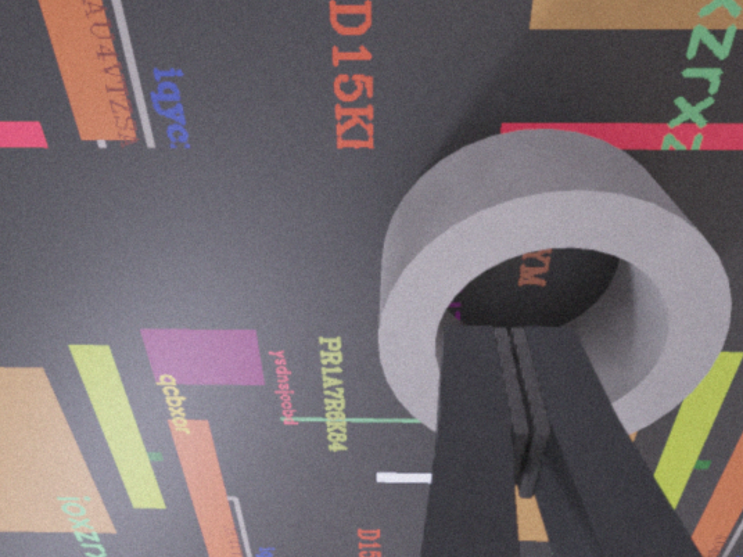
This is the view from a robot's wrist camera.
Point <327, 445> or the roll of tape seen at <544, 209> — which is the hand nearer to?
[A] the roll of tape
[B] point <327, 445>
[A]
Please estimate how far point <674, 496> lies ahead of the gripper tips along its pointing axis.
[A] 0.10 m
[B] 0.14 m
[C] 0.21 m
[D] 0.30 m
[A]
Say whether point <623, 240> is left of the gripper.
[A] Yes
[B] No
[B]
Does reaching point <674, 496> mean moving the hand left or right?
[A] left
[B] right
[B]
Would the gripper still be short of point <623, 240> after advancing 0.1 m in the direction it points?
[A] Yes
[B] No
[B]
